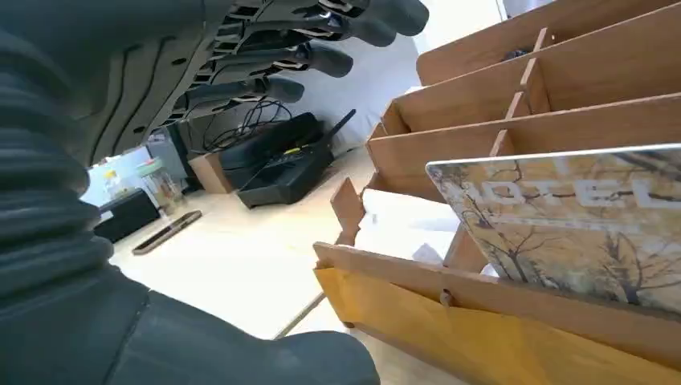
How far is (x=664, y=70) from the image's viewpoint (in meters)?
0.15

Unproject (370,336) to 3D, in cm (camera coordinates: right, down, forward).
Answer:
(2.0, 9.0, 21.9)

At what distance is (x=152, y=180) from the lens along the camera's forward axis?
1.03 metres

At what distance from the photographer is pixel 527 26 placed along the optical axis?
0.665 feet

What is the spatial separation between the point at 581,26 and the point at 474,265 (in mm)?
146

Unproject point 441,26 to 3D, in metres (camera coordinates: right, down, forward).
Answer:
(0.119, -0.196, 0.402)

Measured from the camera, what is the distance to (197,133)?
1.08 meters

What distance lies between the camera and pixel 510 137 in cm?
16.5

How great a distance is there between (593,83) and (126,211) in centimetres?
110.4

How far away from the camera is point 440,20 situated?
40.2cm

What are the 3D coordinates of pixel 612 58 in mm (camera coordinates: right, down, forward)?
(129, -64, 162)

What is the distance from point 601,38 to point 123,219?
1.11 meters

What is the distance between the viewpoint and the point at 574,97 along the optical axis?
0.18m

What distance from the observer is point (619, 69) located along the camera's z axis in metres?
0.16

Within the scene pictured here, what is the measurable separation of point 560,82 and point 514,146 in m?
0.05

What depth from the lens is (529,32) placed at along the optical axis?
0.20m
